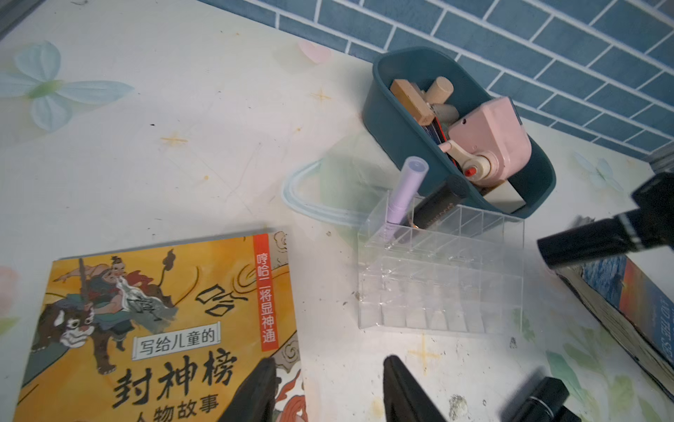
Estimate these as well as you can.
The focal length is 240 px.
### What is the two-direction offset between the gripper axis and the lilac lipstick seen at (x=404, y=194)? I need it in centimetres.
Right by 6.0 cm, up by 2.4 cm.

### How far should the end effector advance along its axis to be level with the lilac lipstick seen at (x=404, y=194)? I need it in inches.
4.6 in.

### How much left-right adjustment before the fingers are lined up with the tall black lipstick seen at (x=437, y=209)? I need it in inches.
Right by 3.6 in.

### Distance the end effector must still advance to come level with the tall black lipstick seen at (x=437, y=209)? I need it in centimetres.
12.5 cm.

